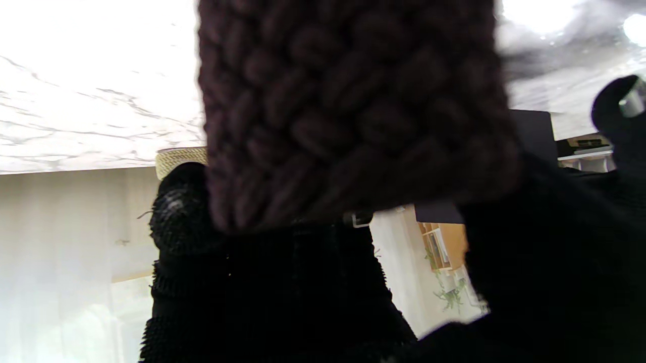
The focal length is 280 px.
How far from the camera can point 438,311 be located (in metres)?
0.82

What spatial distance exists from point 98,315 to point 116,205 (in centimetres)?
17.6

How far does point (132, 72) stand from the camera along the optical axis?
0.16 meters

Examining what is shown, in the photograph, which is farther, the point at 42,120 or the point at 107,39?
the point at 42,120

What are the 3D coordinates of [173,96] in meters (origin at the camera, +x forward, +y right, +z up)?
(0.204, -0.106, 0.066)

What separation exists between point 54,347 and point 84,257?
13.0 centimetres

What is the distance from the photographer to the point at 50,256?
421 mm

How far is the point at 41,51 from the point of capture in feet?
0.44

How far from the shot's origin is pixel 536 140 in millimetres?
375

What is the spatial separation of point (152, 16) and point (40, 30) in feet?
0.17

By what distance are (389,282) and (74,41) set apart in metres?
0.76

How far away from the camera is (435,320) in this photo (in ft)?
2.67

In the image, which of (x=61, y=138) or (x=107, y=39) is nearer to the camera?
(x=107, y=39)

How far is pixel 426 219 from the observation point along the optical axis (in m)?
0.44

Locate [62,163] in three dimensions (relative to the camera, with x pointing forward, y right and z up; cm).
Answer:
(35.9, -33.5, 2.9)

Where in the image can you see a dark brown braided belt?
[347,105]

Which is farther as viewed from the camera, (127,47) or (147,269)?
(147,269)

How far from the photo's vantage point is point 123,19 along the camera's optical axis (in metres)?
0.12
